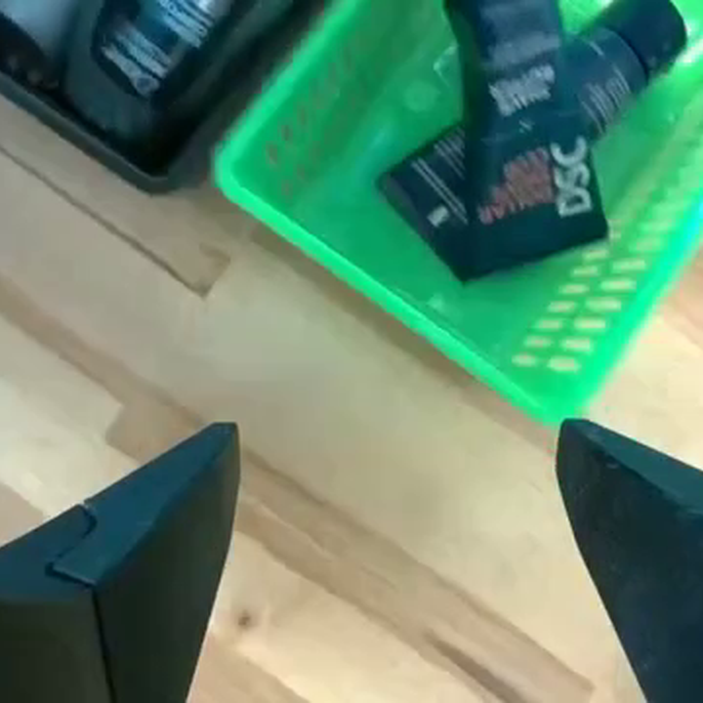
What lateral and vertical jog brings the TCP onto the line toward the dark tube at x=522, y=186 (mm)? Answer: 41 right; 34 up
Approach-axis distance from fingertips to the dark tube at x=522, y=186, please. Use mm. Number only. Answer: 104
Looking at the image, how far left or right of the fingertips is the green basket at x=536, y=364 (mm)? Answer: 44 right
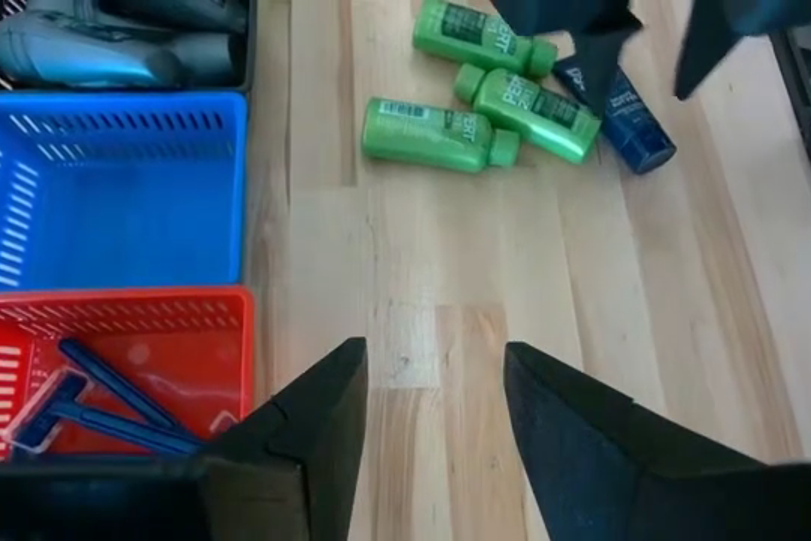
What lateral and vertical jog brings the TCP onto the line toward the dark blue tube at x=627, y=111 (mm)? Answer: 141 right; 48 up
Approach-axis distance from fingertips to the red basket at x=90, y=325, please. Use mm. Number only. Answer: 140
Looking at the image, how far left or right of the fingertips is the red basket at x=90, y=325 (mm)? Answer: 175 left
